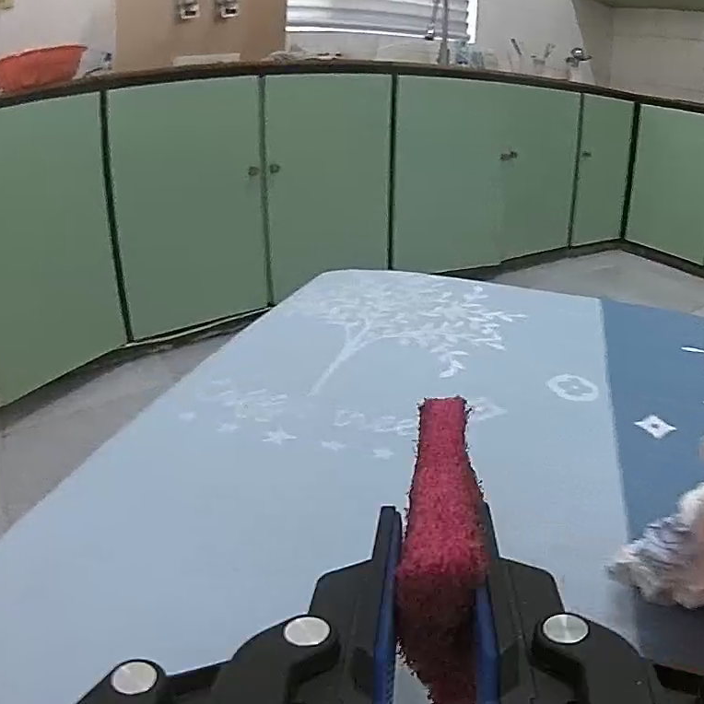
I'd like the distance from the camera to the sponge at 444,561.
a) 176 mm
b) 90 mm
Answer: b
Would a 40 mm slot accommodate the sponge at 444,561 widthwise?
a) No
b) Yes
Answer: b
